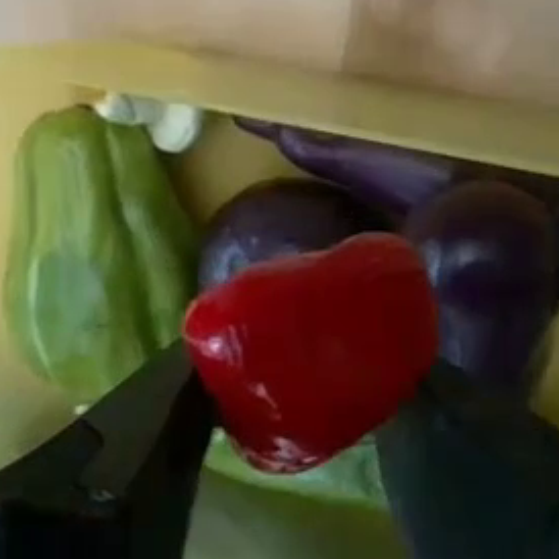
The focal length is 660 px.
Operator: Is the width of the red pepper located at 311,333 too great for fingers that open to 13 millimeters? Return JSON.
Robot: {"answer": true}
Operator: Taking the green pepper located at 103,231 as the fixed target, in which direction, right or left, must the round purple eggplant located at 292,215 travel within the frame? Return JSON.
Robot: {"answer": "left"}
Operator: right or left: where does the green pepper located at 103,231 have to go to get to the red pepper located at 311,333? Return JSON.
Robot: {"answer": "right"}
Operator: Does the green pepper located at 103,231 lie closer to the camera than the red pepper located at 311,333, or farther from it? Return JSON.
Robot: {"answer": "farther"}
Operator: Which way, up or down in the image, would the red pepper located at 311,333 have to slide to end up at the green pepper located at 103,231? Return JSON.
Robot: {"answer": "up"}
